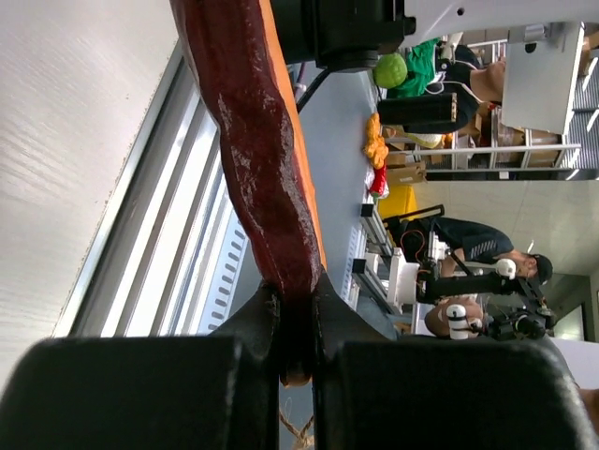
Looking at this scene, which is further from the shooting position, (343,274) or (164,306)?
(343,274)

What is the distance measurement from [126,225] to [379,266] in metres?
0.715

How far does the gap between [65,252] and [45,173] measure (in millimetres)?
45

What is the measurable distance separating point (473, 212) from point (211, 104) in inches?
183.22

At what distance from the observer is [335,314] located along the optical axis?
3.61 inches

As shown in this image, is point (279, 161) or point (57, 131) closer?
point (279, 161)

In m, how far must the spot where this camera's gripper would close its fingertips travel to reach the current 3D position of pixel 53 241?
0.143

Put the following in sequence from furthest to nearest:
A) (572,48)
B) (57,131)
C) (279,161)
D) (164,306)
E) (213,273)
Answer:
(572,48), (213,273), (164,306), (57,131), (279,161)

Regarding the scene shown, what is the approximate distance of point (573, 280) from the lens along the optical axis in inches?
181.79

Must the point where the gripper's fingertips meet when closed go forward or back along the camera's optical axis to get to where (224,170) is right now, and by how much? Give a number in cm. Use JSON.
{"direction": "back", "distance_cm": 4.3}

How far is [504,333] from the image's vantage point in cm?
74.8

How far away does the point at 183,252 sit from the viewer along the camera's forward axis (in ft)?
0.951

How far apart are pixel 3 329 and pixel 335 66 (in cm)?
29.2

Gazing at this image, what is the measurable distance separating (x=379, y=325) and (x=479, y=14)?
791 mm

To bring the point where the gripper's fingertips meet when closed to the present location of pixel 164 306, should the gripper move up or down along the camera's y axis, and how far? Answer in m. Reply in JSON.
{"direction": "down", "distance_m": 0.046}

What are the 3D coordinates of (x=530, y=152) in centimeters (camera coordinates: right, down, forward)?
(236.4, -70.7, 373.5)

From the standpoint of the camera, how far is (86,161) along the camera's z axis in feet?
0.702

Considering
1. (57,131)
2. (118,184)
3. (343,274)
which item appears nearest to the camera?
(57,131)

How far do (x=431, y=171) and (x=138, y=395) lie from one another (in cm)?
440.8

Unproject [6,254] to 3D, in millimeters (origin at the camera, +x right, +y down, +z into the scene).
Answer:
(-146, 17, 177)

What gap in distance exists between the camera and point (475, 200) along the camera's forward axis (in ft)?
13.779

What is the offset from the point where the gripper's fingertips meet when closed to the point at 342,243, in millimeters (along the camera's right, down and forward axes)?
(74, 21, 504)

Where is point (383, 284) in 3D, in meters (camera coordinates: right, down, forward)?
(0.208, 0.162, 0.931)

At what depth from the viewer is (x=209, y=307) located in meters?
0.319

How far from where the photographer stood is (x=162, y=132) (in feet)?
0.890

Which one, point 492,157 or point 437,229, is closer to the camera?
point 437,229

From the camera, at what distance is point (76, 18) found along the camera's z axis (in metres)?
0.207
